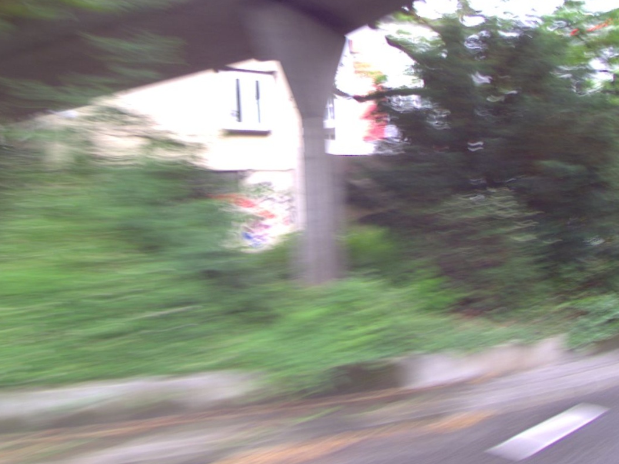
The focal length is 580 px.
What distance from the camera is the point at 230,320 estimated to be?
606 cm

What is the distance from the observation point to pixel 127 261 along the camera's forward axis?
4.93 meters

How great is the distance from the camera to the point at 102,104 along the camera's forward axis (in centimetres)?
591

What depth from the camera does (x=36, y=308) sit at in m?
4.44

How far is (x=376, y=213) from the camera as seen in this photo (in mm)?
10115

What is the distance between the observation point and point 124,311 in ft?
14.8

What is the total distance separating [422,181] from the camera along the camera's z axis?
8.30 meters

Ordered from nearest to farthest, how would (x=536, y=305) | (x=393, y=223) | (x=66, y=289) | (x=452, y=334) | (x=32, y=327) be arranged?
(x=32, y=327) → (x=66, y=289) → (x=452, y=334) → (x=536, y=305) → (x=393, y=223)

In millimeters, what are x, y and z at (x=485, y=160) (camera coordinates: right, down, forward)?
(2619, -1034, 9077)

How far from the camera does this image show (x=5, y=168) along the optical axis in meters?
6.85

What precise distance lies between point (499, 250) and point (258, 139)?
1174cm

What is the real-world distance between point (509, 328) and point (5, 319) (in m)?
5.23

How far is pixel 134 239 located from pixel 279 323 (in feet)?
5.45

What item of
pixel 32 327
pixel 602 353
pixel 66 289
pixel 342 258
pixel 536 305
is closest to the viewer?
pixel 32 327

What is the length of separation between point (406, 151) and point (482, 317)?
109 inches

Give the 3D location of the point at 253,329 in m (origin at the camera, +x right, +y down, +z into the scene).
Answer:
(-0.58, 0.97, 6.05)

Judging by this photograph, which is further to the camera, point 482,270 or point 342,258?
point 342,258

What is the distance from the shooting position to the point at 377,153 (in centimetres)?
1094

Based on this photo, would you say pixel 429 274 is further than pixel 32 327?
Yes

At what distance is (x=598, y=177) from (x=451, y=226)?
2.33 meters

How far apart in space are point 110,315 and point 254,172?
47.8 ft

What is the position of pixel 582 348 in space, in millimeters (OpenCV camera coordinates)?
(3259, 1348, 7296)
